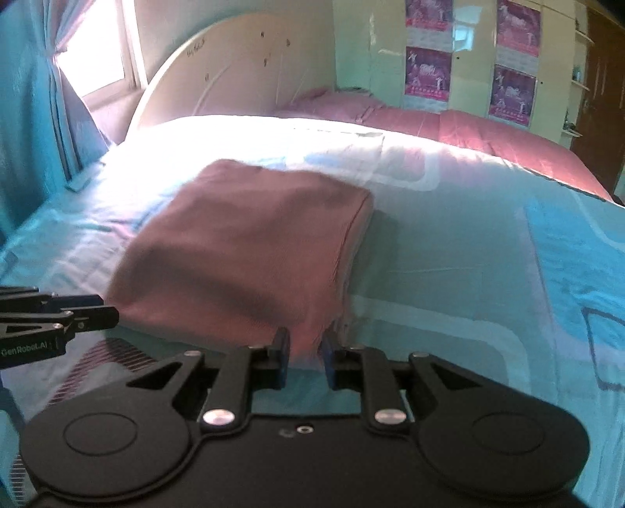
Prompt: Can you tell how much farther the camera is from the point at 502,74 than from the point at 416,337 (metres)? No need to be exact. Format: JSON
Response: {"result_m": 1.4}

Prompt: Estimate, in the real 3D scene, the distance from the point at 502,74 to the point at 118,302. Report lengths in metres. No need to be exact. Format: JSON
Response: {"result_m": 2.8}

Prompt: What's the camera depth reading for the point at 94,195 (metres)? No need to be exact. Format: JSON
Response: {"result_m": 0.4}

